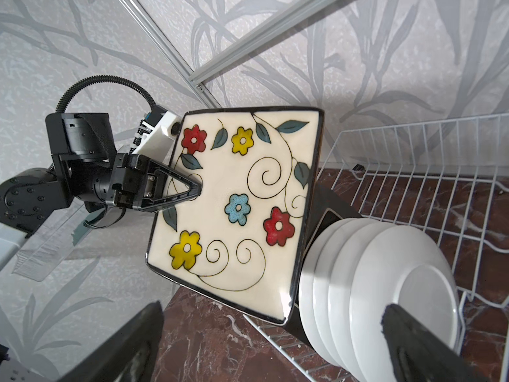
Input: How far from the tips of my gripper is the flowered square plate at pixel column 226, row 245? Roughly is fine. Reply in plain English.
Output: My estimate: 0.17 meters.
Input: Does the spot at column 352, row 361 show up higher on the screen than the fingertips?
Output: No.
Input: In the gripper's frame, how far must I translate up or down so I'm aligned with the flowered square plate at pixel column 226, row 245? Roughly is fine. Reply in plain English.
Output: Shift 0.09 meters down.
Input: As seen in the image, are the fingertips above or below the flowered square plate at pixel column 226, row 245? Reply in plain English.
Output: The fingertips appear below the flowered square plate at pixel column 226, row 245 in the image.
